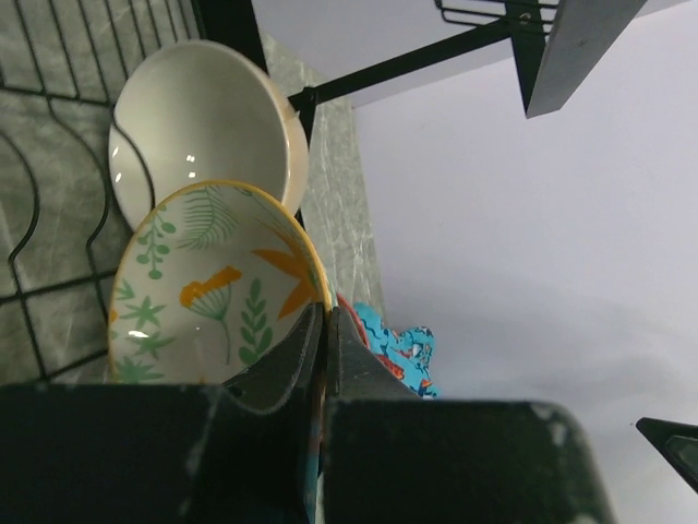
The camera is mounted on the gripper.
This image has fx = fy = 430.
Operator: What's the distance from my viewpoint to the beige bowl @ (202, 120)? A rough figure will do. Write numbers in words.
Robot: Ten inches.
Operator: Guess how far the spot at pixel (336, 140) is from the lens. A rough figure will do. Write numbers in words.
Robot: Twenty-four inches.
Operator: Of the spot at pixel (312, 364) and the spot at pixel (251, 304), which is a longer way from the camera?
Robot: The spot at pixel (251, 304).
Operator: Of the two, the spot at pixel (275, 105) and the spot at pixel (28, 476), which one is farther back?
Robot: The spot at pixel (275, 105).
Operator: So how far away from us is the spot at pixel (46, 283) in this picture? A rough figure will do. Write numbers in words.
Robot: Eight inches.
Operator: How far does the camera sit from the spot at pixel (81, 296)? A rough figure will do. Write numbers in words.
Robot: Nine inches.
